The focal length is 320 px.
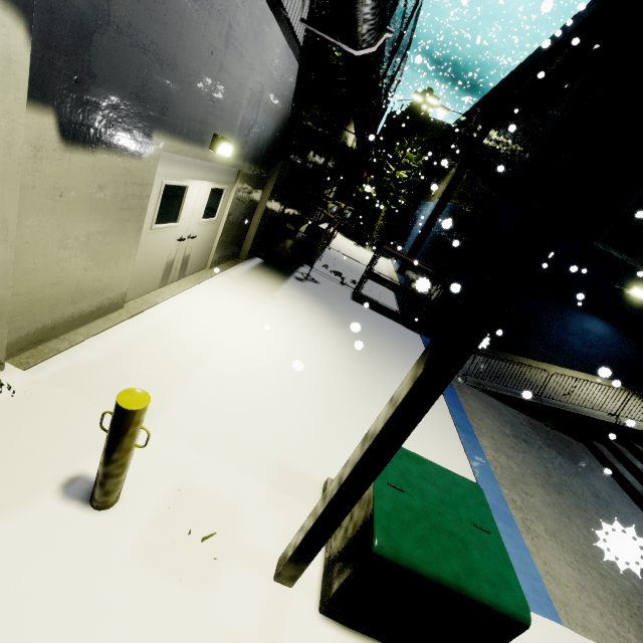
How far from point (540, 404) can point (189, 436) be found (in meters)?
9.57

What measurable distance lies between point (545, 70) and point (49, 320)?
56.1ft

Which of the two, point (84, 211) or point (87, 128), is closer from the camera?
point (87, 128)

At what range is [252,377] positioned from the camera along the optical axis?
17.1 feet

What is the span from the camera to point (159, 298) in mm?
5922

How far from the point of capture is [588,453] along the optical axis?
895cm

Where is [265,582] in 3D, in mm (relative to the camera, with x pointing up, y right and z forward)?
(-2206, -472, 2721)

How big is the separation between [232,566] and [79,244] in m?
3.74

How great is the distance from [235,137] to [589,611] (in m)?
9.06

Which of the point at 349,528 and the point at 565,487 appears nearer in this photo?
the point at 349,528

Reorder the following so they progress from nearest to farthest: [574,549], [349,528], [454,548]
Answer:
[454,548] < [349,528] < [574,549]

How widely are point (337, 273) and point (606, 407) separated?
9942 millimetres

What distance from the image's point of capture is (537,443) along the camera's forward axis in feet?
26.2

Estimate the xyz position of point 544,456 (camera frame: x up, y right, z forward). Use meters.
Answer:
(-3.17, 5.21, 7.53)

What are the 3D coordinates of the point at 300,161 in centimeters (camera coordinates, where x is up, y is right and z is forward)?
(574, -74, 1152)

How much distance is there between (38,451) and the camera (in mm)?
2787

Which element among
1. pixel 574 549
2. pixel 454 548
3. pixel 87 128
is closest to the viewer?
pixel 454 548

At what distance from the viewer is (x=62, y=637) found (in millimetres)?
1983

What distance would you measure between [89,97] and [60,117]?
14.1 inches

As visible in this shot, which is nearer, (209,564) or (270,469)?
(209,564)

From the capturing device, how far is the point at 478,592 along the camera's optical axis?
2.43 metres

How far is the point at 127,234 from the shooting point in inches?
175

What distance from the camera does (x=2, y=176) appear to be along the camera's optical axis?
242 centimetres
